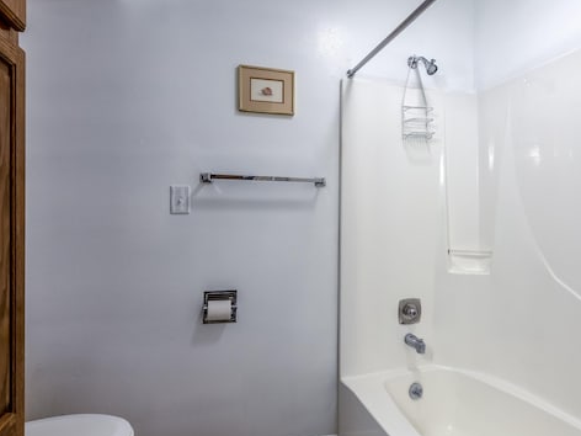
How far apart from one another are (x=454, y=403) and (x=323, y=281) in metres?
0.97

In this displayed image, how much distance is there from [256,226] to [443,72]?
4.55 feet

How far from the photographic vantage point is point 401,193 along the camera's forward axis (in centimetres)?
199

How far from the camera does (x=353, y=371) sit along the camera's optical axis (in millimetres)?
1948

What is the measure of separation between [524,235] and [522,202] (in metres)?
0.16

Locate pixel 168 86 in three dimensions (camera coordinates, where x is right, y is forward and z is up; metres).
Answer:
(-0.56, 1.77, 0.61)

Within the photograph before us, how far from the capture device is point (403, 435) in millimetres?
1421

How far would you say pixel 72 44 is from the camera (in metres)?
1.67

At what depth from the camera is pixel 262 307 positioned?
1.88 m

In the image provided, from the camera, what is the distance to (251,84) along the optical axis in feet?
5.99

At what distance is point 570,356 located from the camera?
4.76 feet

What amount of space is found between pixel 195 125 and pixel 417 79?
1.23 meters

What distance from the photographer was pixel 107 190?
1.73 metres

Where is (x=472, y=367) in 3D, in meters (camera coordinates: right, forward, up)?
(1.01, 1.97, -0.83)

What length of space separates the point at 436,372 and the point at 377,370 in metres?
0.33

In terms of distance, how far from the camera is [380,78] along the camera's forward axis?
6.50 feet

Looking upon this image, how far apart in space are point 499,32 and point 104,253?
7.52ft

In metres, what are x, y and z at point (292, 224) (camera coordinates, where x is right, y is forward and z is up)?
(0.02, 1.90, -0.03)
